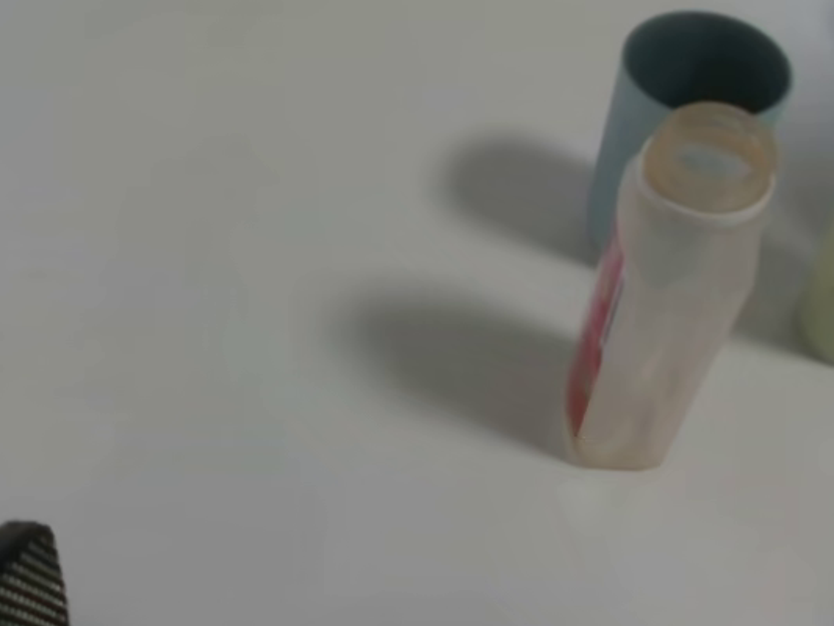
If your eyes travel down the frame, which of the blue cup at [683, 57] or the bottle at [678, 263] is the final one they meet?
the bottle

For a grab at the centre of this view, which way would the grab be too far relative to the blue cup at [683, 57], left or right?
left

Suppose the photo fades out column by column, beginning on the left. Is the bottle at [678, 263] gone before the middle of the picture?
no

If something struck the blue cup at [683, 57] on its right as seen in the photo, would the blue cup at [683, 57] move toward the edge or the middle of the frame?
the middle

